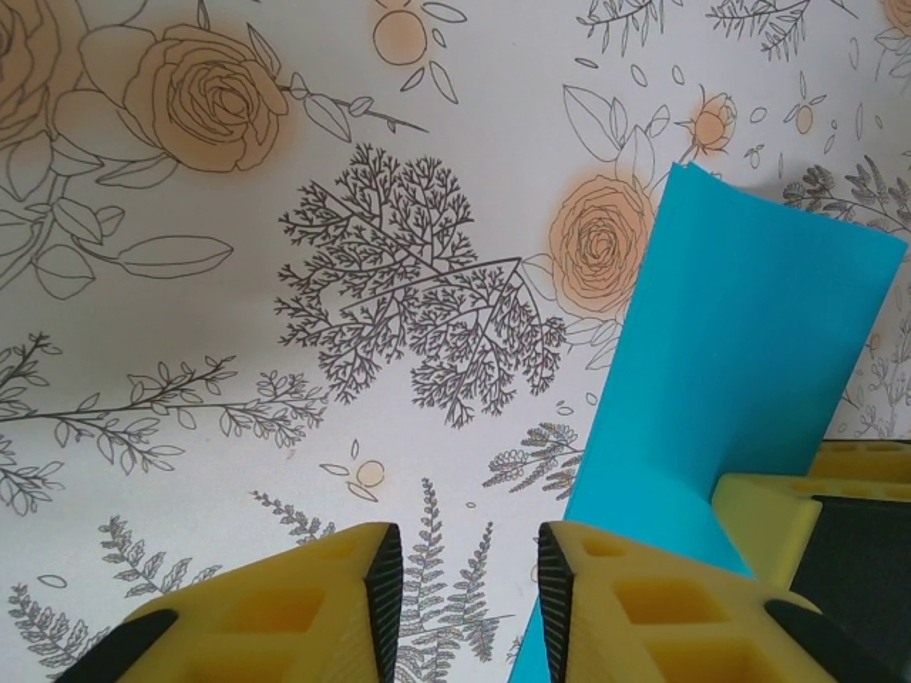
Input: Please say whether the sheet near (x=740, y=342) lies to the right of the robot's hand. (Y/N)
Output: Y
Input: So how far away from us is the sheet near (x=740, y=342) in this picture in centimeters?
Output: 19.4 centimeters
